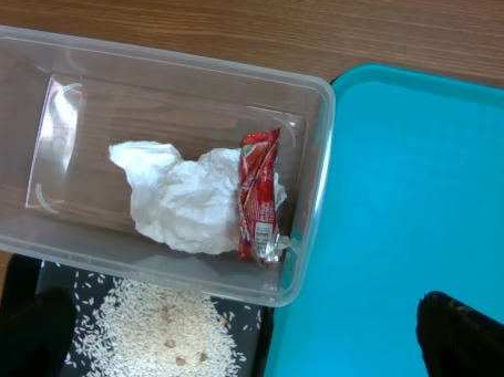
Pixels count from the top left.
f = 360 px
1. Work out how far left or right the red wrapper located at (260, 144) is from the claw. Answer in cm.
Right 1.2 cm.
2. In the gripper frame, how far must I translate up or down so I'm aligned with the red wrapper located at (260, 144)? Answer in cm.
Down 5.6 cm.
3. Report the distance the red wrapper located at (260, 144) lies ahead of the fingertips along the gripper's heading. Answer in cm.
26.7 cm.
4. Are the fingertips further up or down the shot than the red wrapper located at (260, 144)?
Down.
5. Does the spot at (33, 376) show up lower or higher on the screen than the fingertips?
Lower.
